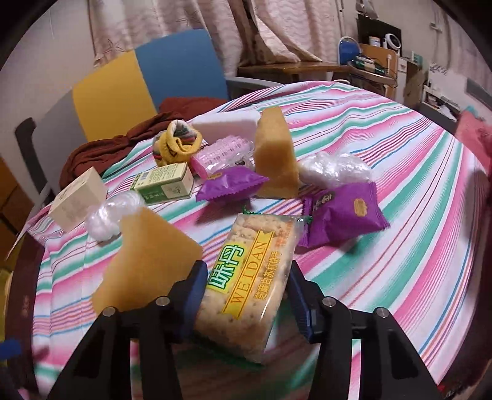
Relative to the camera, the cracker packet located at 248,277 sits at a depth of 10 centimeters.
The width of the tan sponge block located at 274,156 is 3 centimeters.
